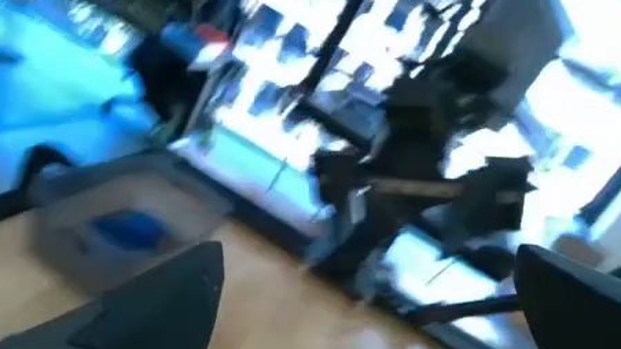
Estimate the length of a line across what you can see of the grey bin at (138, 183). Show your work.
Actual size ≈ 23.1 cm
Opposite edges: (32, 243), (222, 198)
Apparent size = sqrt((222 - 32)^2 + (243 - 198)^2) = 195 px
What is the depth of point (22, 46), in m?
3.236
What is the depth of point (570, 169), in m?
3.438
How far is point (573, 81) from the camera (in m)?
3.294
